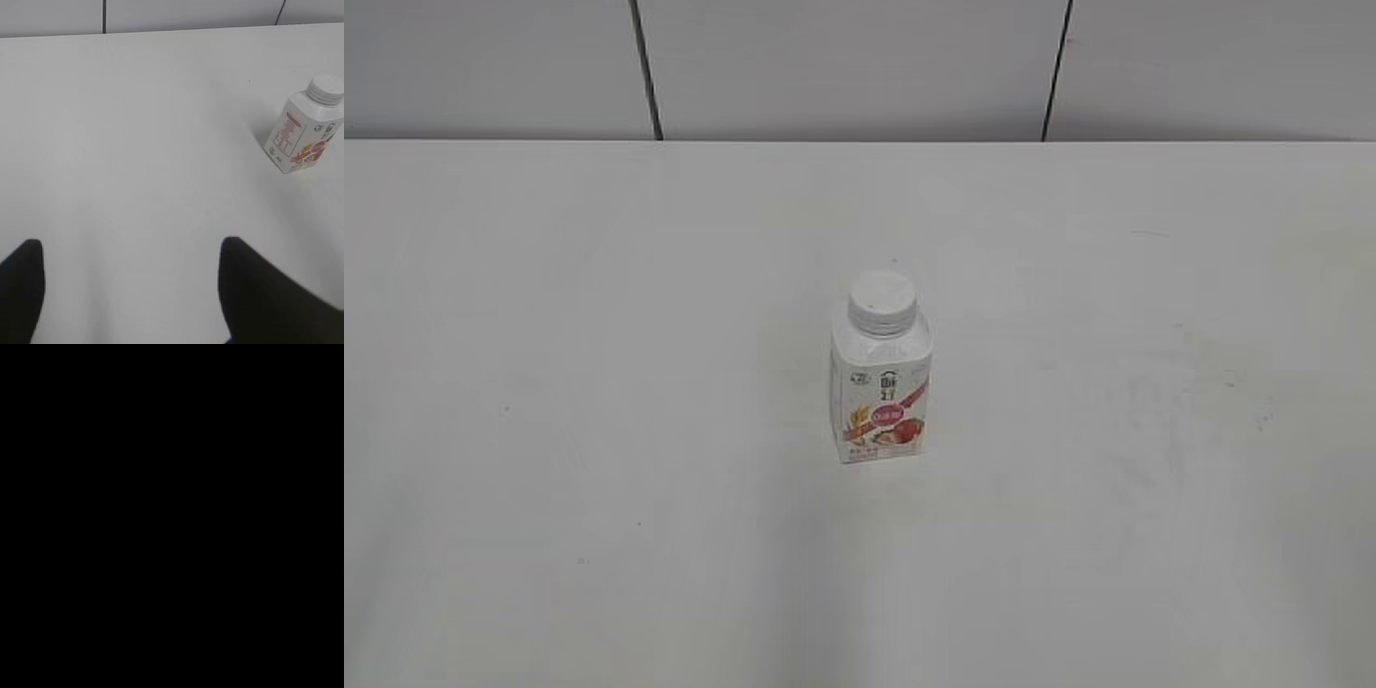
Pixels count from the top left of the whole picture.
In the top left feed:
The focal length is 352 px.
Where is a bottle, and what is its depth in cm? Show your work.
Pixel: (303, 133)
Endpoints: (278, 167), (337, 78)
Span in the image = sqrt((337 - 278)^2 + (167 - 78)^2) = 107 px
True span ≈ 12.9 cm
Depth = focal length * true span / span in the image = 352 * 12.9 / 107 = 42.4 cm
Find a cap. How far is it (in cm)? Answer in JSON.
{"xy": [326, 86], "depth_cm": 41.2}
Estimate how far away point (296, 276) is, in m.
0.380
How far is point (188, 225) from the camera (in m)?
0.418
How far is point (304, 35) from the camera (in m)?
0.736
